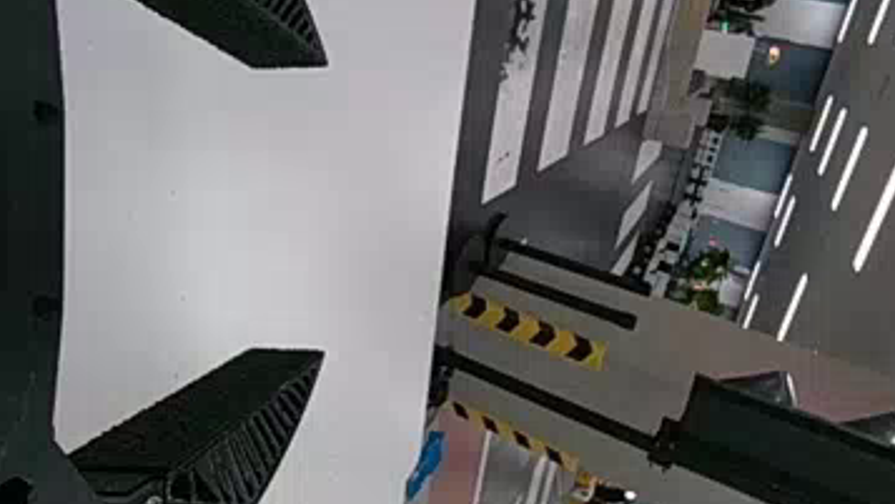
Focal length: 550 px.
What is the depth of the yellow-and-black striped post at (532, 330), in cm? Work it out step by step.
Physical size ≈ 79.2 cm
Edges: (453, 300), (602, 358)
Apparent size = √((602 − 453)² + (358 − 300)²) = 160 px
Depth = focal length × physical size / apparent size = 550 × 79.2 / 160 = 272.2 cm
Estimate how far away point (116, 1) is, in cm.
29.0
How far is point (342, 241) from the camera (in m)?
0.533
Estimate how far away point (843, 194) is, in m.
7.676
